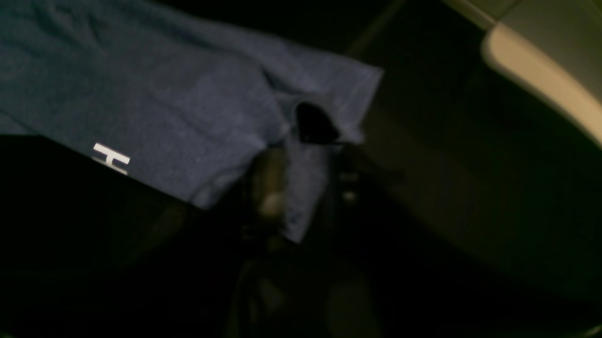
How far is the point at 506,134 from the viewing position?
31.0 centimetres

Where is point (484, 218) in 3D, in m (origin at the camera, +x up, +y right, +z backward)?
(-0.056, 0.207, -0.290)

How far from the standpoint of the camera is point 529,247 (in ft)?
0.963

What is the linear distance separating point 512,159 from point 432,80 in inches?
5.29

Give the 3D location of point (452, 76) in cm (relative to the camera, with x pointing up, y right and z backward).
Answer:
(11.2, 18.2, -31.1)

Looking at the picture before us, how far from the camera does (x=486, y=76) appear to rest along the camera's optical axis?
31.8 centimetres

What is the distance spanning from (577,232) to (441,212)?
7.14 inches

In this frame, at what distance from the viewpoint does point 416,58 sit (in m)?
0.307

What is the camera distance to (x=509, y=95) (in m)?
0.319

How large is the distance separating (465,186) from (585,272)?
0.596ft

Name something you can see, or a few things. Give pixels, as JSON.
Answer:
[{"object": "t-shirt", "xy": [164, 103]}]

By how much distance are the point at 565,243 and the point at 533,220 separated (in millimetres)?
50

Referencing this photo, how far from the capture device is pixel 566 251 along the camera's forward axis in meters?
0.299

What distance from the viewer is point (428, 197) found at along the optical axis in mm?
283

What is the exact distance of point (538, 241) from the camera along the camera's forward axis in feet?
0.971
